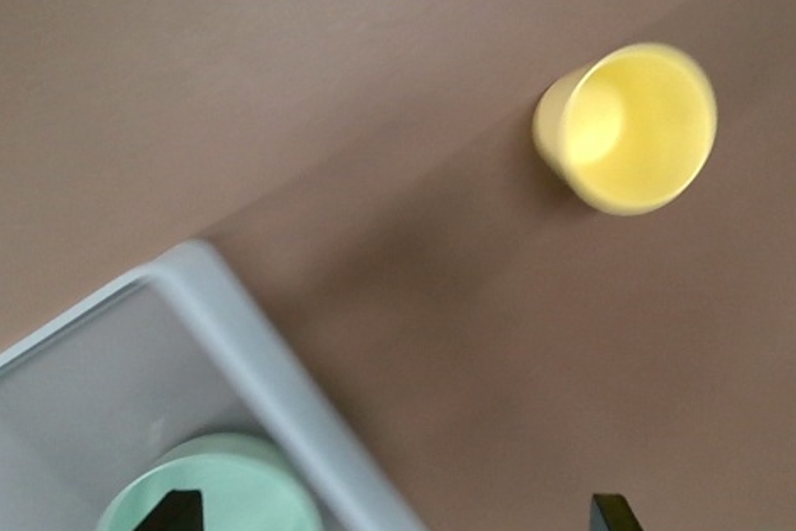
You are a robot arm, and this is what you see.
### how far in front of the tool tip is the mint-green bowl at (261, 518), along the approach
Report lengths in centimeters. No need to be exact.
24 centimeters.

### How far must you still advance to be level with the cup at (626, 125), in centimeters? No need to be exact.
22 centimeters forward.

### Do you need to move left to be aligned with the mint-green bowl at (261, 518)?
yes

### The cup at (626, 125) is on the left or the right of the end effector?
From what I can see, right.

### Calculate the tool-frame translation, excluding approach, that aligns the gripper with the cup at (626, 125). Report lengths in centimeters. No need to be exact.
Shift 12 centimeters right and 12 centimeters up.

